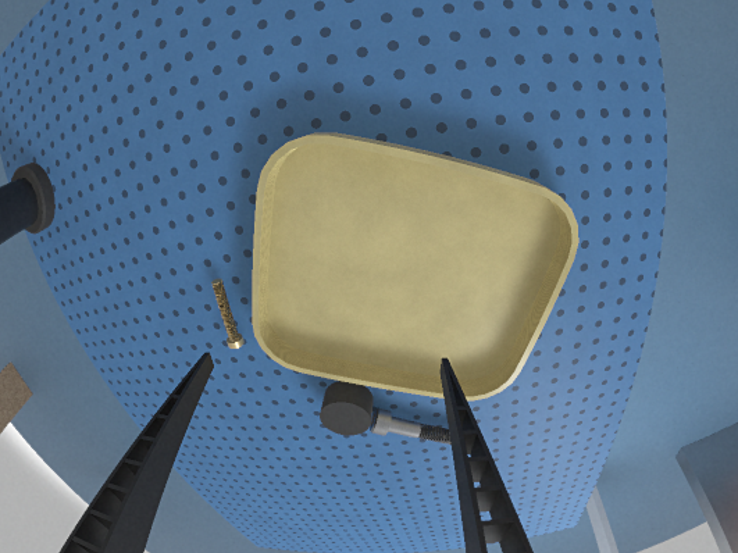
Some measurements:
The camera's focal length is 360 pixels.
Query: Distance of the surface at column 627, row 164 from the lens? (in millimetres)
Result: around 255 mm
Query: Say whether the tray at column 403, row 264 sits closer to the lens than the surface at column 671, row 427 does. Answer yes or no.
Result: yes
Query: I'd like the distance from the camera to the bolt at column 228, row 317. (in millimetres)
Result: around 351 mm
